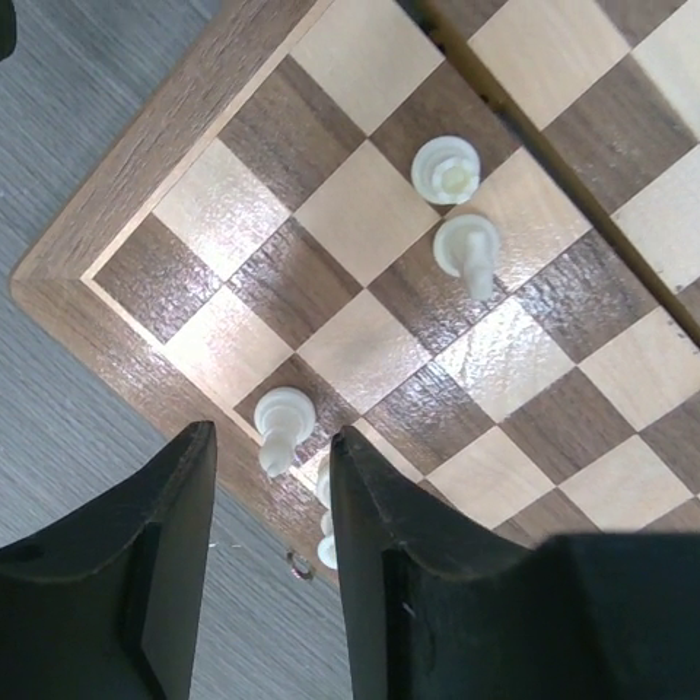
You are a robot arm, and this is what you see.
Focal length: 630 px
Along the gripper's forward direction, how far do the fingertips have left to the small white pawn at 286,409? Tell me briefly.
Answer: The axial distance from the jaws to the small white pawn at 286,409 is 0.034 m.
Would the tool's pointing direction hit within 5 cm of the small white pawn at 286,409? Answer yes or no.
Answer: Yes
